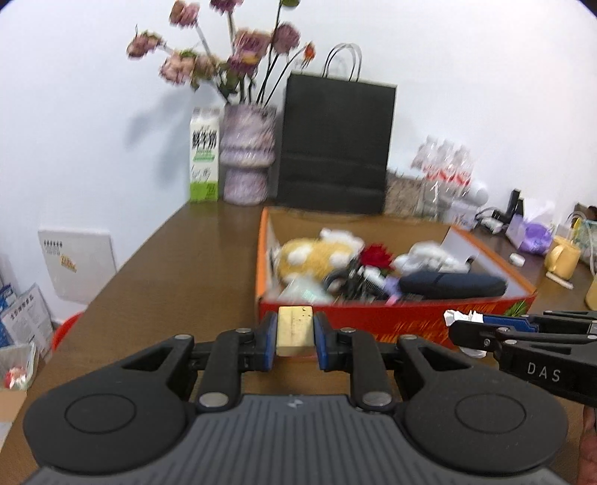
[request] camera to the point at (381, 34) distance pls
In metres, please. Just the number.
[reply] 0.568
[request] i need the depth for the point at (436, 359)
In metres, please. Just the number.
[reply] 0.080
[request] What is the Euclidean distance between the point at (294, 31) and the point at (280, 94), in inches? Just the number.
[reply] 8.2
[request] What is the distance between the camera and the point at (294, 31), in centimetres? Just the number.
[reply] 44.0
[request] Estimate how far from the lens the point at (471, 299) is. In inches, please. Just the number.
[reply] 9.7
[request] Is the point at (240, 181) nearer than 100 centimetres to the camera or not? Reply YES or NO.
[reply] YES
